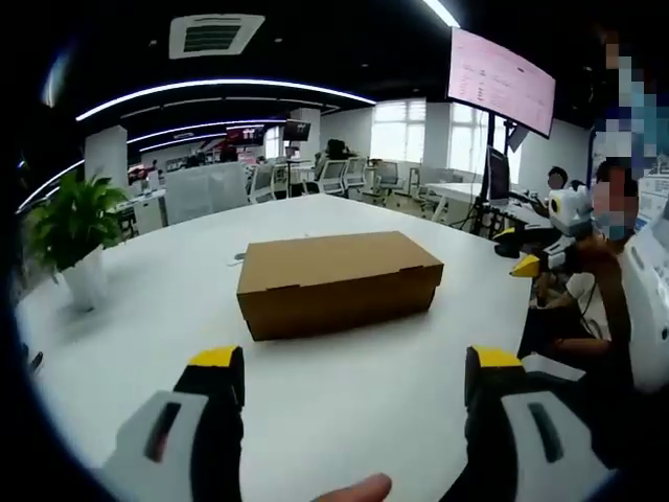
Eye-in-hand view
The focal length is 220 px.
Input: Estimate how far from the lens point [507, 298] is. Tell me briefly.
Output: Roughly 0.386 m from the viewpoint.
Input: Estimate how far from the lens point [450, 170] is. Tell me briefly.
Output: Roughly 4.230 m from the viewpoint.
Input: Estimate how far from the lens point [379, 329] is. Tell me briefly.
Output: Roughly 0.320 m from the viewpoint.
